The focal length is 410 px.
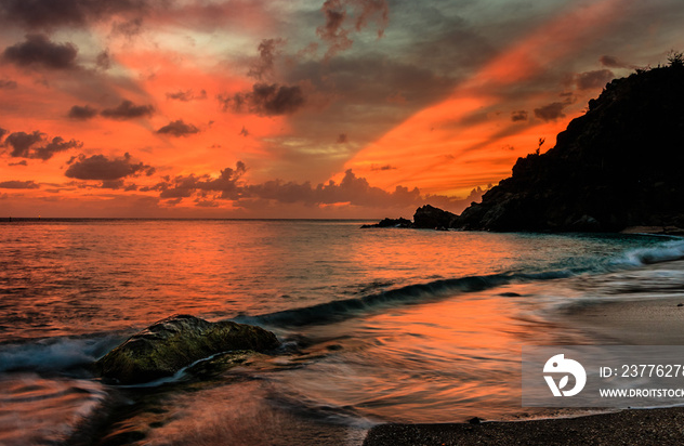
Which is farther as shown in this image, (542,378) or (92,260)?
(92,260)

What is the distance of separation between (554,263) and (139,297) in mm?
19561

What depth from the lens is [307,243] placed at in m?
43.9

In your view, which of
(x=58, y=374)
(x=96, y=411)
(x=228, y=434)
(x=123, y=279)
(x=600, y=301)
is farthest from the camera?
(x=123, y=279)

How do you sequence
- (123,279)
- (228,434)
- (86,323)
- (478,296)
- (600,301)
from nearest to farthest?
(228,434)
(86,323)
(600,301)
(478,296)
(123,279)

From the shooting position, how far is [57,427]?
4.33 metres

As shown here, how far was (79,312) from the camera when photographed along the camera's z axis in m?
10.4

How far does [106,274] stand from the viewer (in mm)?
17459

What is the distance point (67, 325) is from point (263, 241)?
36605 millimetres

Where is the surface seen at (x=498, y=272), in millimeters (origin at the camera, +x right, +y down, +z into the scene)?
(7283, 2306, 18720)

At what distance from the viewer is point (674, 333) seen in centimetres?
688

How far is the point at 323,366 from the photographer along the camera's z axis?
20.6 feet

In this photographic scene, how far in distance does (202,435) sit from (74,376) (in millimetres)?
3508

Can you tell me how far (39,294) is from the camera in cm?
1261

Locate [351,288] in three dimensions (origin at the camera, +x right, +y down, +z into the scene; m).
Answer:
(0.34, 2.37, 14.64)

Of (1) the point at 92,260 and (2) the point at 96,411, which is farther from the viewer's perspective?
(1) the point at 92,260

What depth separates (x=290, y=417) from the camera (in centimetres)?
423

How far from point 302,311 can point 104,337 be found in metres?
4.60

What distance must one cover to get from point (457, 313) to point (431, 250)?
22.6m

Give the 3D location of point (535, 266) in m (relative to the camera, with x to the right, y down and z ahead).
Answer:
(9.73, 2.22, 20.21)

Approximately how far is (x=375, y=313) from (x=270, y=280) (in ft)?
21.3

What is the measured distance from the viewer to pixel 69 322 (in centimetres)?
942
